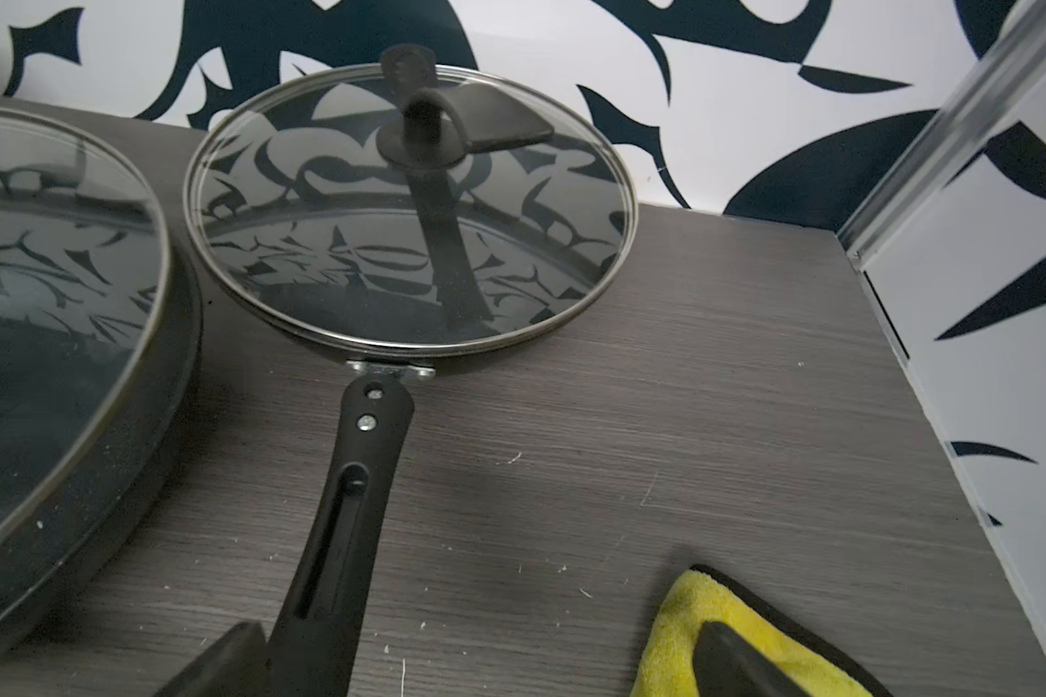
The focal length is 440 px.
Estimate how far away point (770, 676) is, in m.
0.068
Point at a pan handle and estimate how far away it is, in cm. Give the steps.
Location: (315, 637)
Opposite edges: (296, 571), (369, 587)
Size in pixels = √((369 - 296)² + (587 - 571)²) = 75 px
True size ≈ 2.5 cm
Depth = focal length · true size / size in pixels = 440 · 2.5 / 75 = 14.7 cm
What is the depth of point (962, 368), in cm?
39.5
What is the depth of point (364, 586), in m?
0.153
